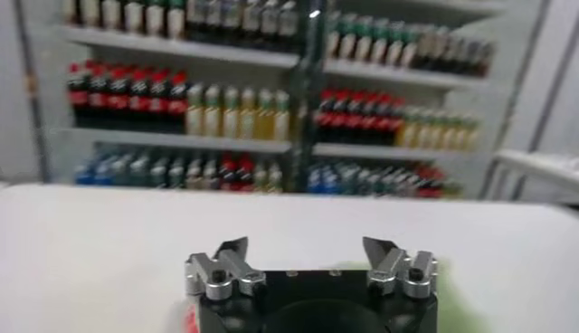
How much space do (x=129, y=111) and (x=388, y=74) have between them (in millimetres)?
1090

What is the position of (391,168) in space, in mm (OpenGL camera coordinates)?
(543, 14, -1593)

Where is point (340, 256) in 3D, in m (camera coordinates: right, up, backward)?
(0.074, -0.123, -0.433)

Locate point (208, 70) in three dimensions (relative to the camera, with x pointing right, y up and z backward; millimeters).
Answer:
(-391, 488, -1436)

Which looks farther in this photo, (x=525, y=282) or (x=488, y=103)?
(x=488, y=103)

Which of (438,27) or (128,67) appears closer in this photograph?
(128,67)

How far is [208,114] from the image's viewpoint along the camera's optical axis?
1210 mm

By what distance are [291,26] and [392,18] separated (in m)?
0.67

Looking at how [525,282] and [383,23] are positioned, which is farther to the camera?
[383,23]

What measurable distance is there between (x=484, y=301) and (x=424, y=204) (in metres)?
0.29

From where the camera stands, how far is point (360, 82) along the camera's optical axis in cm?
159.8

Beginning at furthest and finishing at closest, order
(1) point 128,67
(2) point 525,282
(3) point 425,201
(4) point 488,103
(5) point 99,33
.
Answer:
1. (4) point 488,103
2. (1) point 128,67
3. (5) point 99,33
4. (3) point 425,201
5. (2) point 525,282

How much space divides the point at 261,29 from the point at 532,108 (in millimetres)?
2290

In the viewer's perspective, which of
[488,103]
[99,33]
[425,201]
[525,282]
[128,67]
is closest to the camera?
[525,282]

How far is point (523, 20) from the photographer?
4.273 feet

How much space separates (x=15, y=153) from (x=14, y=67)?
1.518ft

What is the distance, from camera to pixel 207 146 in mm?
1220

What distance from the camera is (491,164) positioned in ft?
4.67

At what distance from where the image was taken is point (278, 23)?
1.19 m

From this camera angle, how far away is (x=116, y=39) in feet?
3.49

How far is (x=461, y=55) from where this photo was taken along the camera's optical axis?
1374mm

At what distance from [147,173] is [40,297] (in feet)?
3.29

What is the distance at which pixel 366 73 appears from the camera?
4.302ft
